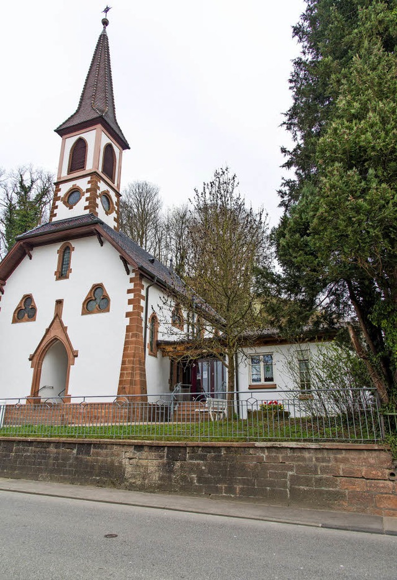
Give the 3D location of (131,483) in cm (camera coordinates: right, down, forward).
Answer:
(-141, 405, 846)

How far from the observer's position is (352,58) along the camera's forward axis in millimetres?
8422

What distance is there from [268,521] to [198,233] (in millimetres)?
8987

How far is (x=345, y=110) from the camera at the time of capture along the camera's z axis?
7402 mm

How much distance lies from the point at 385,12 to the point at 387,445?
832 cm

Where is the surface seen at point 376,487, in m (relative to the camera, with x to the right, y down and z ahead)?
(2.93, 3.26, 6.66)

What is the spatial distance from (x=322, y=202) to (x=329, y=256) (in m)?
1.01

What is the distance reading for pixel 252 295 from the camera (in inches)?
472

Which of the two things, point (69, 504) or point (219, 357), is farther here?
point (219, 357)

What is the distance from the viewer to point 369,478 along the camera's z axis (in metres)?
6.70

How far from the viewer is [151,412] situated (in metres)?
9.82

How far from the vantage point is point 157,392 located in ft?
55.4

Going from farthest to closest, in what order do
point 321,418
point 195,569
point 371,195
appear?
point 321,418, point 371,195, point 195,569

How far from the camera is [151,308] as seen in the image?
54.9 feet

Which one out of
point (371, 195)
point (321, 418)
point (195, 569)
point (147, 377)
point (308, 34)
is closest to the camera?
point (195, 569)

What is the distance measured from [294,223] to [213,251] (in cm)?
462

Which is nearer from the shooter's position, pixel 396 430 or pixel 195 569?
pixel 195 569

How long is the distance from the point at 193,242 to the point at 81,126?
41.7 feet

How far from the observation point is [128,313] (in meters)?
15.7

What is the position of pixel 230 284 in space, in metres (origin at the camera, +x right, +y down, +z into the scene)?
(0.96, -0.16, 12.18)

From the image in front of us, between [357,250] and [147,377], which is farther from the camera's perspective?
[147,377]

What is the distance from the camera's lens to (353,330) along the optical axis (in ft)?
29.4

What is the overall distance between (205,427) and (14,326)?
12448mm
